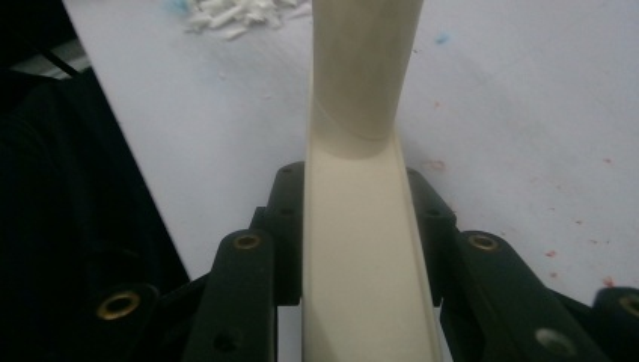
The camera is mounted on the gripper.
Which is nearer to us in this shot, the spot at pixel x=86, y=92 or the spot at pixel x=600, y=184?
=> the spot at pixel x=600, y=184
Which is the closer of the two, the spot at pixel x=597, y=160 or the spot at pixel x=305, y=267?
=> the spot at pixel x=305, y=267
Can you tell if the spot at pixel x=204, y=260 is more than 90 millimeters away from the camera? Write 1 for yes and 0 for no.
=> 1
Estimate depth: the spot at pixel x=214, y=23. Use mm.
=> 262 millimeters
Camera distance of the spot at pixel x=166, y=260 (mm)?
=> 260 millimeters
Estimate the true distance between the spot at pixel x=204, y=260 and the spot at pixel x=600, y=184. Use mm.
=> 227 millimeters
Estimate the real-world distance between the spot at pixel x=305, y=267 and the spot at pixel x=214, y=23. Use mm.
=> 251 millimeters
